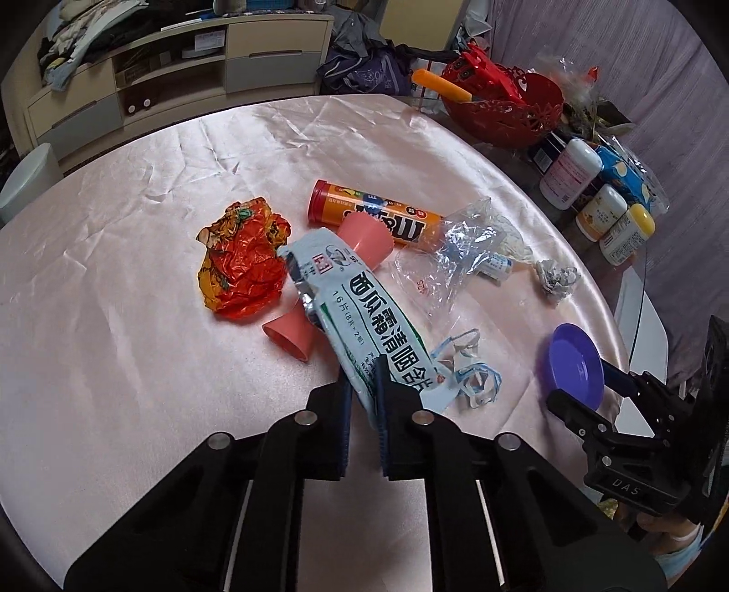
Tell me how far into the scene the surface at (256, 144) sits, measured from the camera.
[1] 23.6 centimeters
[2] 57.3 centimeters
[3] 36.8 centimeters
1
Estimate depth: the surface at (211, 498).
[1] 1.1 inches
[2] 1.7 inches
2
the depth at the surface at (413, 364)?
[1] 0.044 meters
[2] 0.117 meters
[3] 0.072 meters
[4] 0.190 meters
2
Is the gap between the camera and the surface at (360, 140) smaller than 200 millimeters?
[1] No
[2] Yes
1
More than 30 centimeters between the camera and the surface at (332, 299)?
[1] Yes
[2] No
2
